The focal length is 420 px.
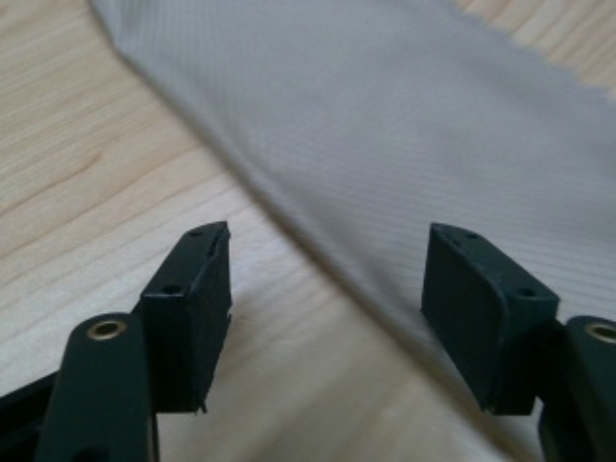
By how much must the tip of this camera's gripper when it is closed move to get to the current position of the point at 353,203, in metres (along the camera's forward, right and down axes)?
(0.016, 0.010, -0.016)

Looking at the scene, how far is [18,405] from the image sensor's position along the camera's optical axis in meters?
0.059

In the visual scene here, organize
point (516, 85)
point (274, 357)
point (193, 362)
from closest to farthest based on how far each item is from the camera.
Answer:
point (193, 362) → point (274, 357) → point (516, 85)

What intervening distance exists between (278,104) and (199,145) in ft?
0.104

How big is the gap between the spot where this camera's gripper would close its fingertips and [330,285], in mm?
9

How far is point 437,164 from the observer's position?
0.137m

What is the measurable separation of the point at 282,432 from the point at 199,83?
0.119 metres

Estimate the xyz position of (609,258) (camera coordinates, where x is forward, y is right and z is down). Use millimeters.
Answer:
(125, 87, 8)

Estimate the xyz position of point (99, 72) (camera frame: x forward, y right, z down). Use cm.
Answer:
(15.2, -7.8, -5.9)

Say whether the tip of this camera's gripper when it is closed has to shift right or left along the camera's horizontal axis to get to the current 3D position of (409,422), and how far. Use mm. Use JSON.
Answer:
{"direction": "right", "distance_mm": 21}

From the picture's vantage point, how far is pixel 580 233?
12.8 cm

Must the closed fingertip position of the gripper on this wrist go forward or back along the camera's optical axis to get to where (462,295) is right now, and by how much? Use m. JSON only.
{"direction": "back", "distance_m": 0.035}

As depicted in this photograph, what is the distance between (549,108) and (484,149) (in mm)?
32

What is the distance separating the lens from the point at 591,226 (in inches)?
5.10

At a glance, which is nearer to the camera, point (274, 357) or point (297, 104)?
point (274, 357)

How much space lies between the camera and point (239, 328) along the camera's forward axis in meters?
0.111

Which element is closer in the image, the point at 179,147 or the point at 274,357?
the point at 274,357

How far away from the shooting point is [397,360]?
4.28 inches

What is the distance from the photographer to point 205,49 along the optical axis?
0.159m

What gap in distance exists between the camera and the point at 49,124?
13.9 centimetres

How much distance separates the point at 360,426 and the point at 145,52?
149 mm

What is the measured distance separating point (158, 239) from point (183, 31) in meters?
0.092

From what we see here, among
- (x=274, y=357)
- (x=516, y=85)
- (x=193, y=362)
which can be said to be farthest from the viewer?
(x=516, y=85)

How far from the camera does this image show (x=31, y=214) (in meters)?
0.123

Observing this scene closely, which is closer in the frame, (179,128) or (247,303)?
(247,303)

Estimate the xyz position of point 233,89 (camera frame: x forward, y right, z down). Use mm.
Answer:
(150, -27, -51)

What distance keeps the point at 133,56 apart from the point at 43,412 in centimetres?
13.6
